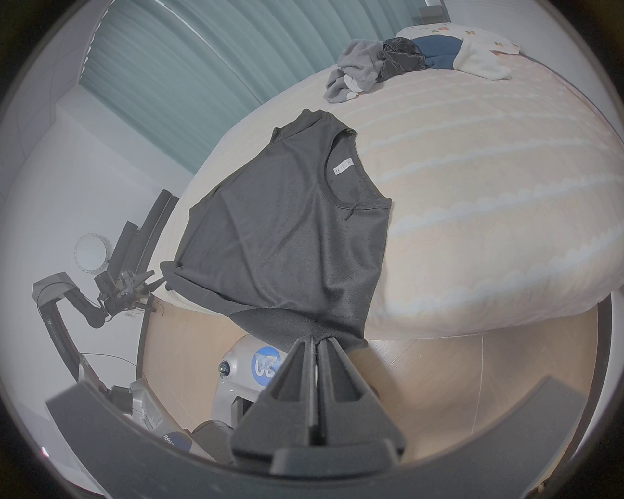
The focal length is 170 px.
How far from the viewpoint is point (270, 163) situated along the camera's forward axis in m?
0.344

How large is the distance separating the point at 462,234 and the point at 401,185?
85 mm

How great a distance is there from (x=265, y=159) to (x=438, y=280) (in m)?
0.411

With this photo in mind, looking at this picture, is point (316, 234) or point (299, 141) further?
point (299, 141)

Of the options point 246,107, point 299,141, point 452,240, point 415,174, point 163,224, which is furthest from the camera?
point 163,224

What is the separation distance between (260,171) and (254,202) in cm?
10.7

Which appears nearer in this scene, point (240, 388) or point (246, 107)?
point (240, 388)

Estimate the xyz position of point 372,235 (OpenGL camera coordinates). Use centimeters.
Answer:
(6.0, 1.4, -16.2)

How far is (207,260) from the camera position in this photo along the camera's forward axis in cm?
31.0

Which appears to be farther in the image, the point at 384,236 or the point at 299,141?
the point at 299,141

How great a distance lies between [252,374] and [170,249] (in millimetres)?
559

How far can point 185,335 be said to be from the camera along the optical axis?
3.447ft

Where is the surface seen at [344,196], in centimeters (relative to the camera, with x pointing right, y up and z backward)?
(4.1, 6.7, -20.5)

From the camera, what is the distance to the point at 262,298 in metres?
0.197

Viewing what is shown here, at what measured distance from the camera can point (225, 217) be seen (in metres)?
0.342

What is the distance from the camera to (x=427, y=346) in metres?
0.390

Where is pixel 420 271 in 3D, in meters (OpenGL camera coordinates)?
(0.094, -0.018, -0.131)

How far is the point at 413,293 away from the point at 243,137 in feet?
3.064

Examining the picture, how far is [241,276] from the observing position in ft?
0.765

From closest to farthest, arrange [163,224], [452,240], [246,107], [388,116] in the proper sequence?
[452,240], [388,116], [246,107], [163,224]

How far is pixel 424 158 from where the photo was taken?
16.9 centimetres

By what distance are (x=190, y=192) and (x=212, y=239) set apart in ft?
2.358

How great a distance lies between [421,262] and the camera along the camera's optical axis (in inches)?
5.22
